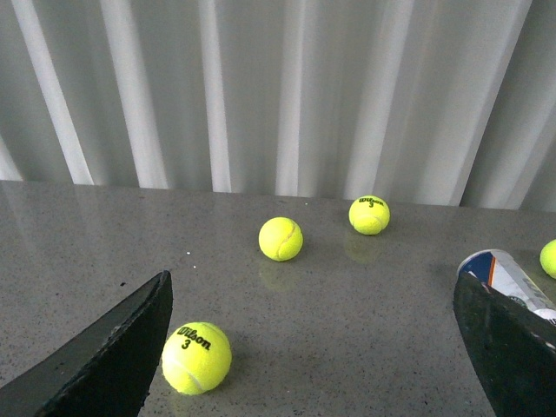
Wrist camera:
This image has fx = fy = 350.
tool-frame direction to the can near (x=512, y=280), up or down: down
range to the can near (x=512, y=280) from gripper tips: 34 cm
